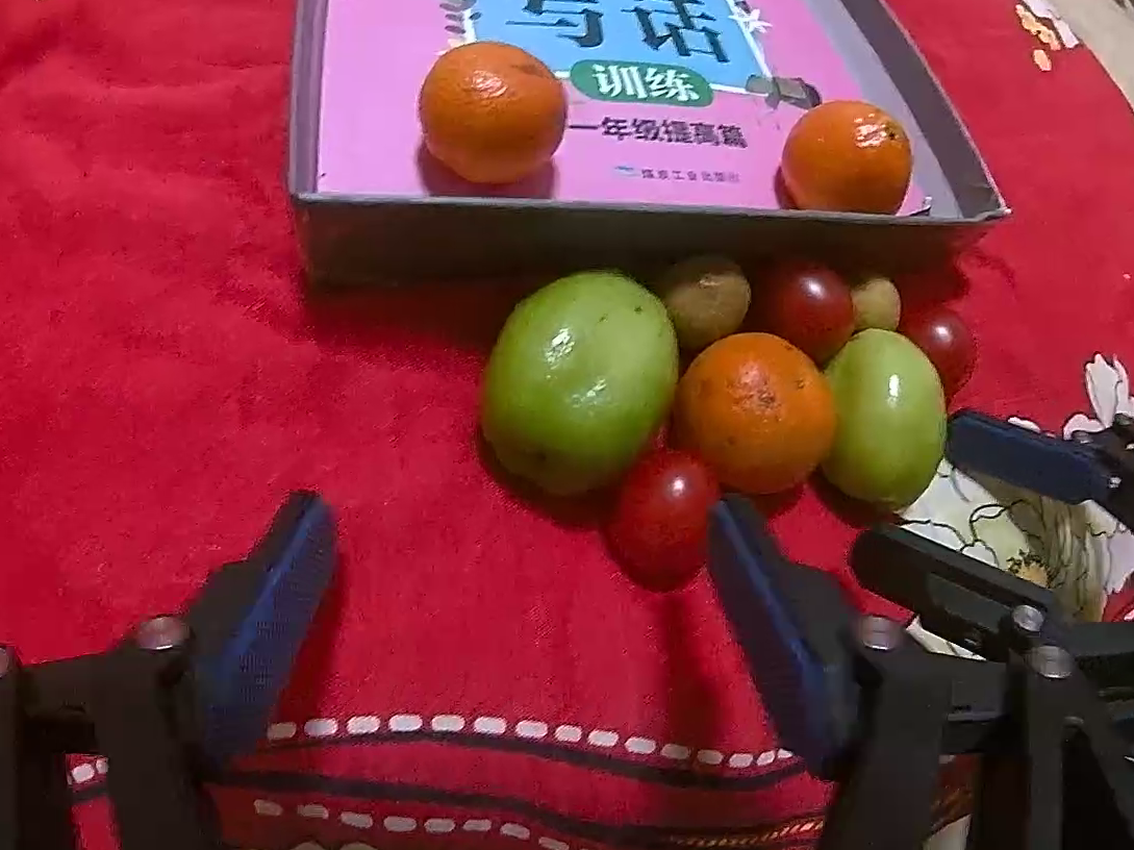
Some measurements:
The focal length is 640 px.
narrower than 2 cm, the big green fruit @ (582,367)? no
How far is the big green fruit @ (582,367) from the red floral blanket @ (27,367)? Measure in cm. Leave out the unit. 13.9
